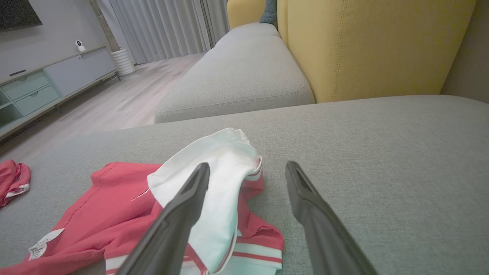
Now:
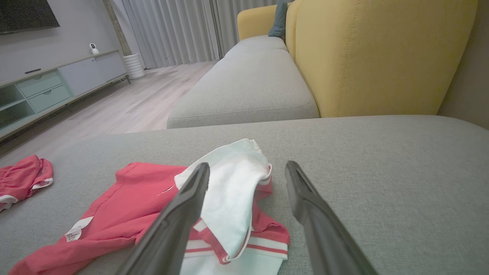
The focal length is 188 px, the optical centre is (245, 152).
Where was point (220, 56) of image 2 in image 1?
[211, 47]
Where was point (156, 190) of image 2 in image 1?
[134, 193]
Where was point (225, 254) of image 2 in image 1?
[205, 268]
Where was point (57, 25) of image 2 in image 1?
[39, 23]
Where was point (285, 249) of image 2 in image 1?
[279, 256]
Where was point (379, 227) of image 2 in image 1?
[388, 224]
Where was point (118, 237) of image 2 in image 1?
[87, 250]
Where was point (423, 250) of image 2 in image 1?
[441, 249]
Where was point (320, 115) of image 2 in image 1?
[316, 101]
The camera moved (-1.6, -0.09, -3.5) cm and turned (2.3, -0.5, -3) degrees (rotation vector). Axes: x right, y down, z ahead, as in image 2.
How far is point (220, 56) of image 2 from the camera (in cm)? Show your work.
Same point in image 1: (211, 47)
Lens distortion: small
Without the rotation = (211, 47) rotated by (-2.3, 0.5, 3) degrees = (219, 55)
Parallax in x = 219 - 220 = -1 px, too small to triangulate
Estimated depth: about 352.7 cm
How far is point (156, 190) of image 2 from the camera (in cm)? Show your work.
Same point in image 1: (134, 193)
Lens distortion: small
Without the rotation = (134, 193) rotated by (-2.3, 0.5, 3) degrees = (133, 195)
Parallax in x = 133 - 156 = -23 px
Pixels from centre = 133 - 245 = -112 px
Depth = (focal length * move right - pixels from centre * move ahead) / parallax = (188 * (-1.6) - (-112) * (-3.5)) / (-23) = (-300.8 - 392) / (-23) = -692.8 / (-23) = 30.1 cm
